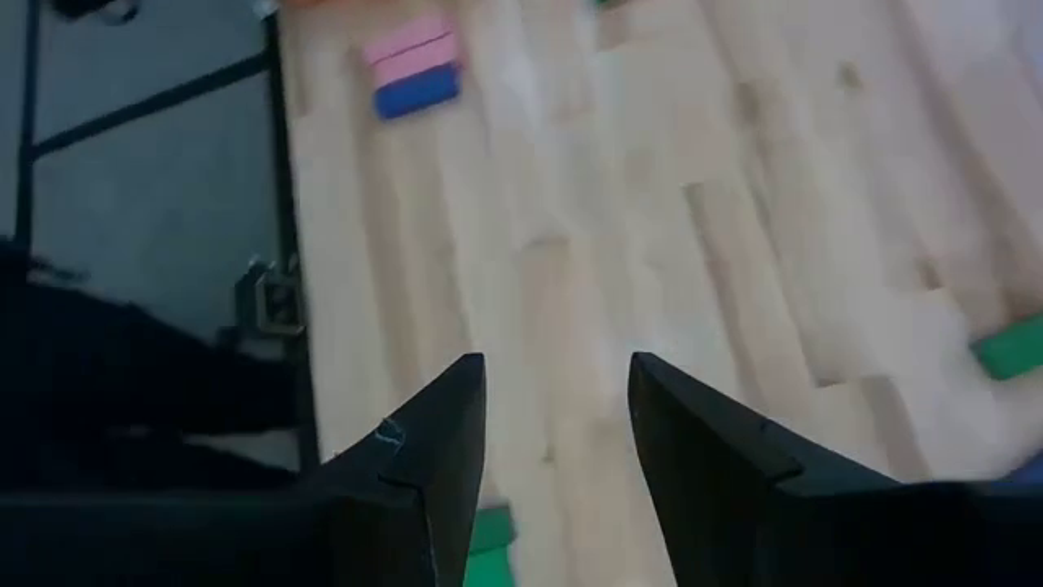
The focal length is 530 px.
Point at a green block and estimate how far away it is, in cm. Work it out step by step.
Position in the image: (1007, 353)
Endpoints: (1005, 330), (1024, 371)
Apparent size = √((1024 − 1005)² + (371 − 330)²) = 45 px
Actual size ≈ 2.4 cm
Distance from the camera = focal length × actual size / apparent size = 530 × 2.4 / 45 = 28.3 cm
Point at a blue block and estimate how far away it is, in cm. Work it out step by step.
Position in the image: (426, 88)
Endpoints: (375, 106), (458, 77)
Apparent size = √((458 − 375)² + (106 − 77)²) = 88 px
Actual size ≈ 7.6 cm
Distance from the camera = focal length × actual size / apparent size = 530 × 7.6 / 88 = 45.8 cm
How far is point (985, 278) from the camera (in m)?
0.32
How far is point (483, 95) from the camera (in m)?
0.44
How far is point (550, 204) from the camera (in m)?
0.41
